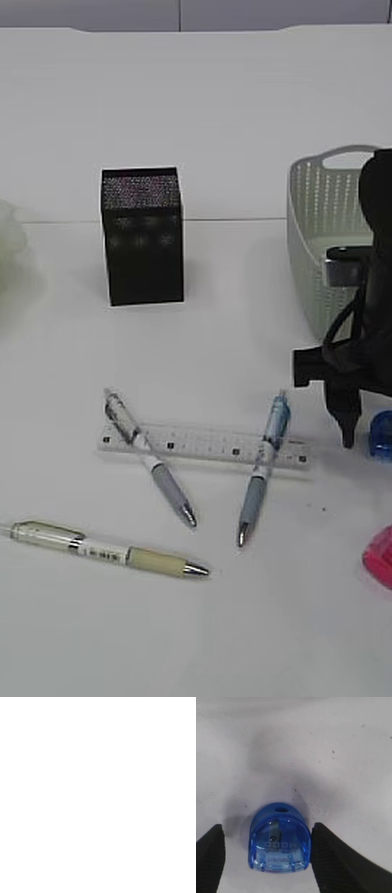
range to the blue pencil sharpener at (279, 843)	0.113 m
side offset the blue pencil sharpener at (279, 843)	0.007 m right
